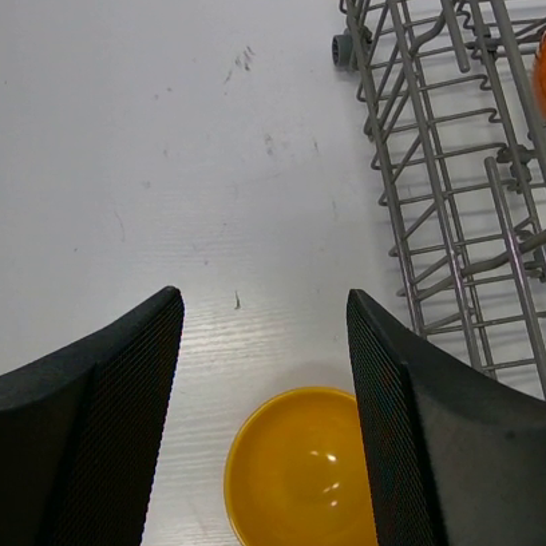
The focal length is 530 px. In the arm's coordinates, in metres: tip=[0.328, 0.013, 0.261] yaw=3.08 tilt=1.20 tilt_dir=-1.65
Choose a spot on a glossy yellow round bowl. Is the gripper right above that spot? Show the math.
Glossy yellow round bowl: at (299, 498)
Where the gripper would land: (267, 368)
Error right in the image ≈ 0.023 m
Error up in the image ≈ -0.086 m
Image right, in the arm's axes = (cos(yaw), sin(yaw)) = (cos(3.08), sin(3.08)) = (-0.998, 0.062)
Image up, in the arm's axes = (-sin(yaw), cos(yaw)) = (-0.062, -0.998)
Move = error right · image right + error up · image up = 0.023 · (-0.998, 0.062) + (-0.086) · (-0.062, -0.998) = (-0.018, 0.087) m
Target = tip + move = (0.328, 0.013) + (-0.018, 0.087) = (0.310, 0.100) m
Distance to move = √((-0.018)² + 0.087²) = 0.089 m
Lined up (within 0.02 m)? 0.089 ≥ 0.02, so no
